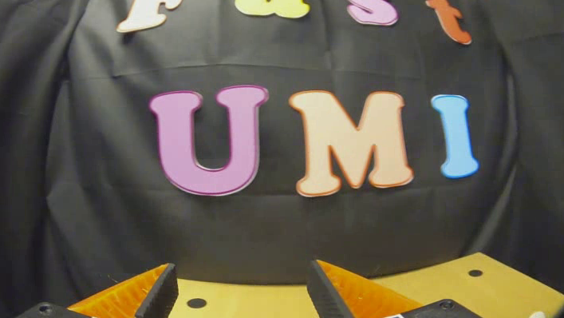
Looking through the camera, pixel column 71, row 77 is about 569mm away.
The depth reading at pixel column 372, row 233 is 656mm.
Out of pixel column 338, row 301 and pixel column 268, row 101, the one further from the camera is pixel column 268, row 101.
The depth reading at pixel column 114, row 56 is 601mm.
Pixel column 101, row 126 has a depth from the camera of 593mm.
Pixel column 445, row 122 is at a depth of 670mm.
